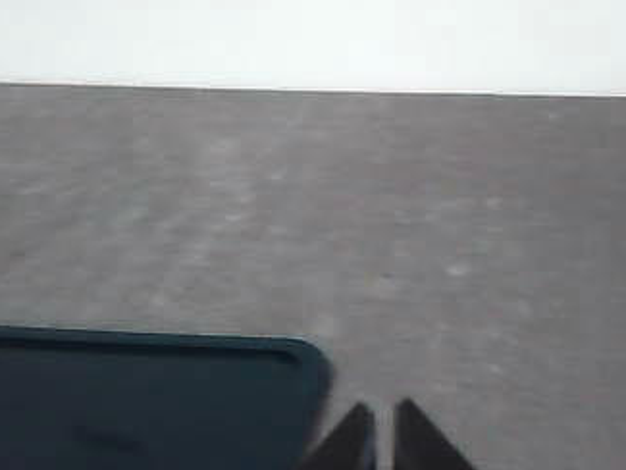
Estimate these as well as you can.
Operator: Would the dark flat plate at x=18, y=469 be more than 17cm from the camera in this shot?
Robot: yes
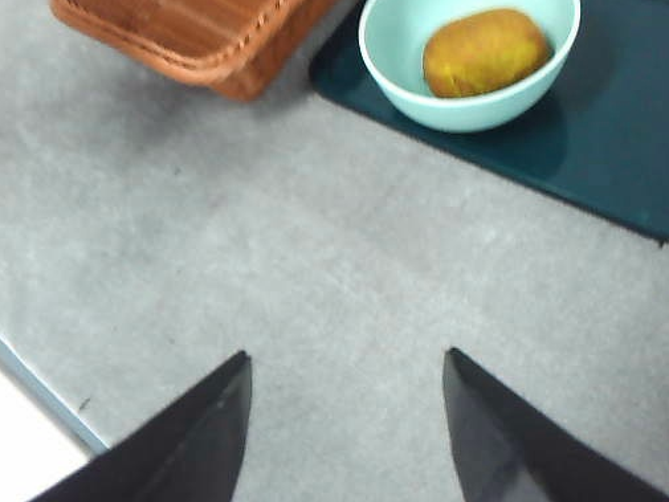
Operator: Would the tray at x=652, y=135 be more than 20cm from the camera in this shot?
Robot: yes
